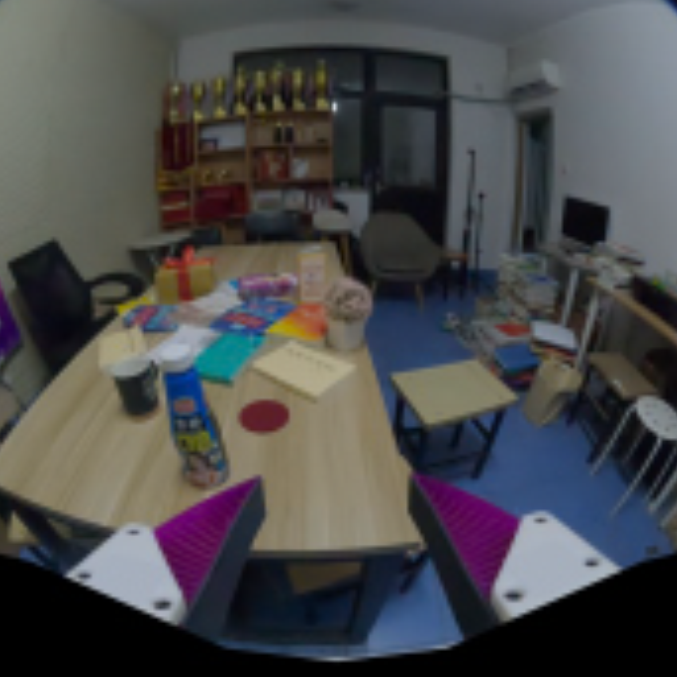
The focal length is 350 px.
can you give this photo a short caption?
gripper over a cluttered office table
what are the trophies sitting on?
the trophies are on top of the wooden shelves at the back of the room.
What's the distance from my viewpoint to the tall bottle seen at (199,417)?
In this image, the depth of the tall bottle seen at (199,417) is roughly 0.41 metres.
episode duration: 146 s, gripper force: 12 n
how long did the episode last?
146 s
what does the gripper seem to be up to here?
probably handling items on the table
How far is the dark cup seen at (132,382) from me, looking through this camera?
In this image, the depth of the dark cup seen at (132,382) is roughly 0.54 metres.
